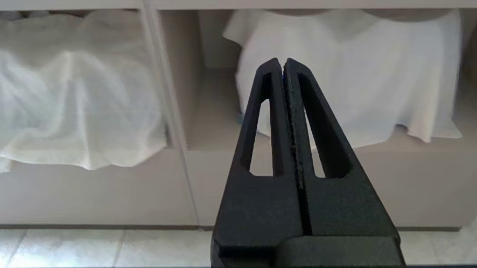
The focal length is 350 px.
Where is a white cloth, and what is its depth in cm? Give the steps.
Pixel: (33, 94)
Edge pixels: (29, 19), (39, 163)
Apparent size = √((39 − 29)² + (163 − 19)²) = 144 px
Actual size ≈ 37.8 cm
Distance from the camera = focal length × actual size / apparent size = 350 × 37.8 / 144 = 91.9 cm
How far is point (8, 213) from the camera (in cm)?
106.8
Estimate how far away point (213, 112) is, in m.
0.958
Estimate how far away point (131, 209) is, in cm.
104.4
